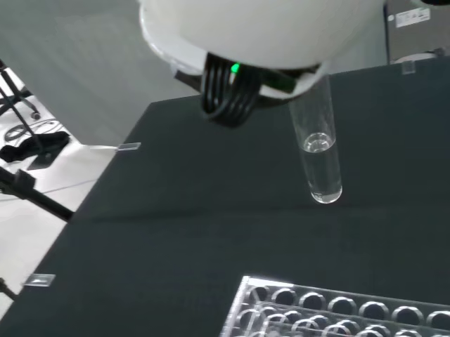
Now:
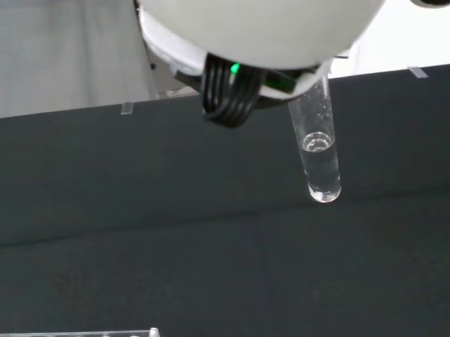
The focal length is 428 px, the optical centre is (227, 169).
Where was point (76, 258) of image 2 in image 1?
[402, 229]
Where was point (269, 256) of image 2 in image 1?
out of view
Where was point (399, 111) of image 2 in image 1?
out of view
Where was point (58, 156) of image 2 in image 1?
[347, 122]
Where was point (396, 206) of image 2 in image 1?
out of view
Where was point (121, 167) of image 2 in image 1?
[426, 133]
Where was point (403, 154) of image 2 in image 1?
out of view
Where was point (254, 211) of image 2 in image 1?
out of view
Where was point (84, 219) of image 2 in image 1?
[398, 187]
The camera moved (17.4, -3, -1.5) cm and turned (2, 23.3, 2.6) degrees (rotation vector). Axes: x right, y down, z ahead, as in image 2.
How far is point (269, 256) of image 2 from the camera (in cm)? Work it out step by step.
Match in image 1: out of view, so can't triangulate
Estimated depth ≈ 50.7 cm
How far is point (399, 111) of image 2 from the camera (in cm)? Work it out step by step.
Match in image 1: out of view, so can't triangulate
Estimated depth ≈ 73.4 cm
